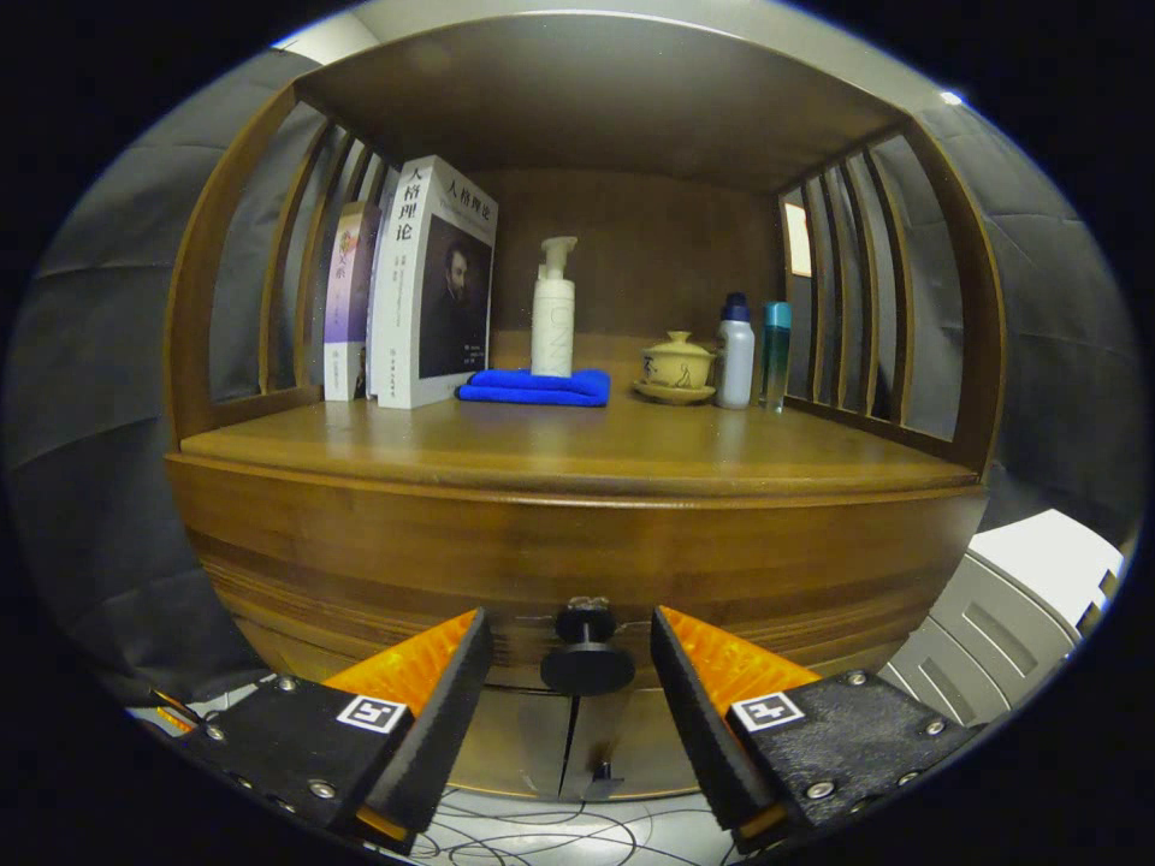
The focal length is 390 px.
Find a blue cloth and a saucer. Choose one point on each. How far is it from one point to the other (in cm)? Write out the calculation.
Blue cloth: pixel (501, 386), depth ≈ 35.4 cm
Saucer: pixel (677, 395), depth ≈ 36.8 cm
Difference across the image ≈ 16.8 cm
Depth difference = 36.8 − 35.4 = 1.4 cm
Distance = √(difference across the image² + depth difference²) = √(16.8² + 1.4²) = 16.9 cm
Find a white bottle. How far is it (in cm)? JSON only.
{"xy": [554, 290], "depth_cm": 36.4}
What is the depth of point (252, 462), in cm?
16.3
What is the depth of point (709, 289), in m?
0.456
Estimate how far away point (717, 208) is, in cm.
41.6
